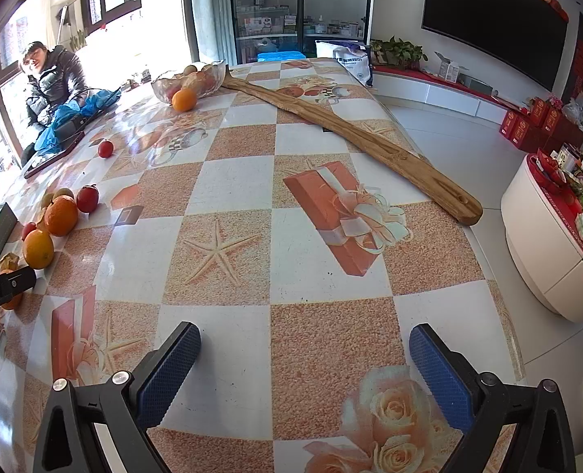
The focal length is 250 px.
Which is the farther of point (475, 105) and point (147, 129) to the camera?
point (475, 105)

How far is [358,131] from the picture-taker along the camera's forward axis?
207 millimetres

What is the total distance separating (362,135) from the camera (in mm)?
202

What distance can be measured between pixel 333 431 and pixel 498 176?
169.3 centimetres

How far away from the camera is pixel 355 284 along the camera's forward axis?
125 mm

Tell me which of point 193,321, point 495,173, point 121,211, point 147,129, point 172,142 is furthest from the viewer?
point 495,173

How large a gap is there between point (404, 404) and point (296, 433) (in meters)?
0.048

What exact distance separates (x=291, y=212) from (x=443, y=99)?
7.076 ft

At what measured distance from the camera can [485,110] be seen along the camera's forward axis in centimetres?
154.3

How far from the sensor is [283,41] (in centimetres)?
137.8

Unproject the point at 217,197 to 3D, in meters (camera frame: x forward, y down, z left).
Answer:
(0.173, -0.028, 0.053)

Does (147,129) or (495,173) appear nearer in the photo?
(147,129)

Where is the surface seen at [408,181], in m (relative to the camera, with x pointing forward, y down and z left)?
(0.174, -0.044, -0.088)

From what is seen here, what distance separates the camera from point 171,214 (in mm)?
166

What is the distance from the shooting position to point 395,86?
1.512m

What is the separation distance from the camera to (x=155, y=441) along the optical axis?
74mm

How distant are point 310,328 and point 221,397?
0.053 metres

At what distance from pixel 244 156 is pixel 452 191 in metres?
0.168

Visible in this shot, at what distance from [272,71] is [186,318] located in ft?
1.525

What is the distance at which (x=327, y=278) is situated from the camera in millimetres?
129

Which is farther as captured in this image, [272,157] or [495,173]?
[495,173]

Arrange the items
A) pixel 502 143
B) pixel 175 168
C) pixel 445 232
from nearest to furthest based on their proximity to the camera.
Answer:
pixel 445 232 → pixel 175 168 → pixel 502 143

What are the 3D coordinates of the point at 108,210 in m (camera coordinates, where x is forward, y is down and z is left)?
(0.175, -0.025, 0.159)
